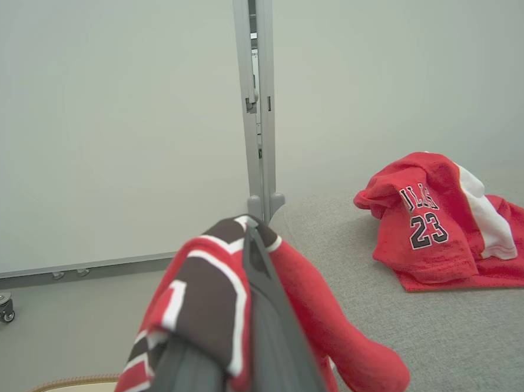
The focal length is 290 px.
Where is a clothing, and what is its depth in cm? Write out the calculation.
Position in the image: (463, 240)
Endpoints: (421, 290), (484, 192)
Size in pixels = √((484 - 421)² + (290 - 192)²) = 117 px
Physical size ≈ 11.7 cm
Depth = focal length × physical size / size in pixels = 290 × 11.7 / 117 = 29.0 cm
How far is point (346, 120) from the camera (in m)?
0.74
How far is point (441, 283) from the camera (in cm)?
28.1
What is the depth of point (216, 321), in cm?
6.4
